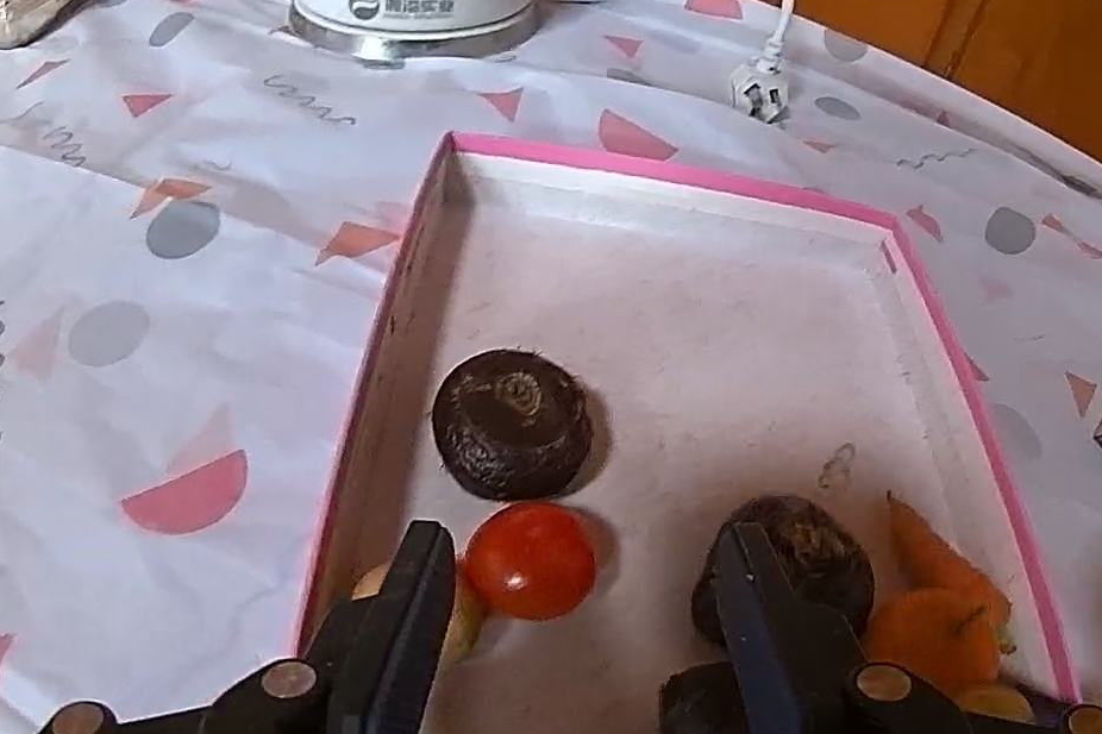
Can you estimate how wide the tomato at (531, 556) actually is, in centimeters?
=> About 2.8 cm.
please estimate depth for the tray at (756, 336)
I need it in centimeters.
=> About 25.7 cm.
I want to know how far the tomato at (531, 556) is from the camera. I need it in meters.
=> About 0.158 m.
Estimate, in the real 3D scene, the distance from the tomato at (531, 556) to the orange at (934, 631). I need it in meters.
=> About 0.097 m.
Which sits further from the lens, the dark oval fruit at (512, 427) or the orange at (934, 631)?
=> The dark oval fruit.
